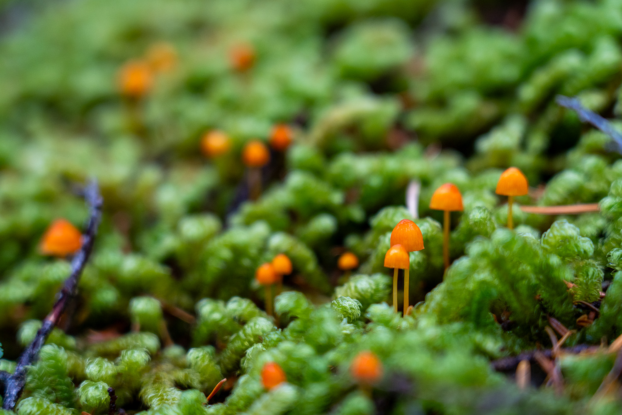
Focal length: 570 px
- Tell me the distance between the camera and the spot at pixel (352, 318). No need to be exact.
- 164 millimetres
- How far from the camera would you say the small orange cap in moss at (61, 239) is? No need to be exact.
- 216 millimetres
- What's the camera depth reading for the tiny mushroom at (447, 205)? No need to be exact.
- 174 millimetres
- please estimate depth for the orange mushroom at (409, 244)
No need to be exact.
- 164 millimetres
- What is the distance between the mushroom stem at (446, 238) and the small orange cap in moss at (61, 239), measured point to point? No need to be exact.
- 142 millimetres
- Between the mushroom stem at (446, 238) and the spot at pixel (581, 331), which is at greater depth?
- the mushroom stem at (446, 238)
